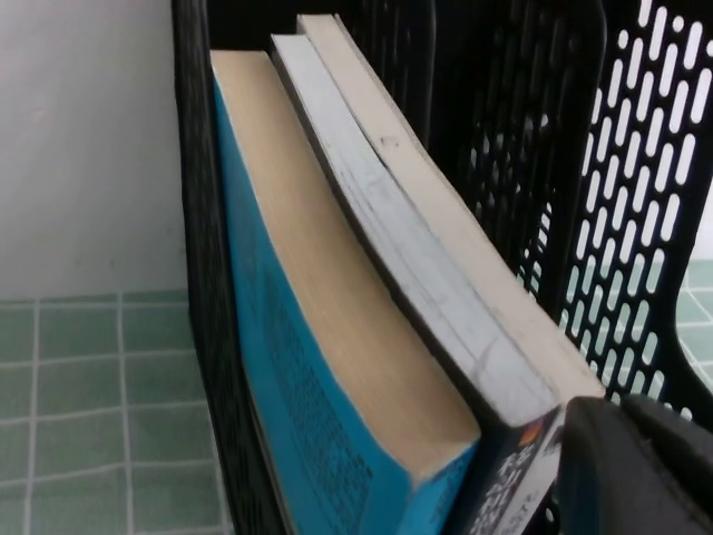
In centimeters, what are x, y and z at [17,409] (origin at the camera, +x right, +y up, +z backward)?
(-19.2, -7.6, -38.4)

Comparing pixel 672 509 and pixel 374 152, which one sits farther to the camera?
pixel 374 152

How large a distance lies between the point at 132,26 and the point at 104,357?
199 mm

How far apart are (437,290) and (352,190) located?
0.040 m

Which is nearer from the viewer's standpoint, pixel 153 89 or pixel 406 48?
pixel 406 48

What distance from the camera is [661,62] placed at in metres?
0.331

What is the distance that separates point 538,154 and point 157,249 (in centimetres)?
24.8

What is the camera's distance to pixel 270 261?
180 millimetres

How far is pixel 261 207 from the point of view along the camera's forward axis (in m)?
0.181

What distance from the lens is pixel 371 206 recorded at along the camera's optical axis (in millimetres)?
174

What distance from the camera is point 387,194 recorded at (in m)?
0.179

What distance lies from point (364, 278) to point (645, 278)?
0.826 feet

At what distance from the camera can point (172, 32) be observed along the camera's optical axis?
0.339 meters

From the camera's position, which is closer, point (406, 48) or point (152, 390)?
point (406, 48)

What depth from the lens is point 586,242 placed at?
0.403 m

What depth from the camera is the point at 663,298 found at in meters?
0.362

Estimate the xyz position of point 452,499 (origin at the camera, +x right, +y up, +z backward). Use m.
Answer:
(0.020, -0.048, -0.144)

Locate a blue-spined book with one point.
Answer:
[290, 367]
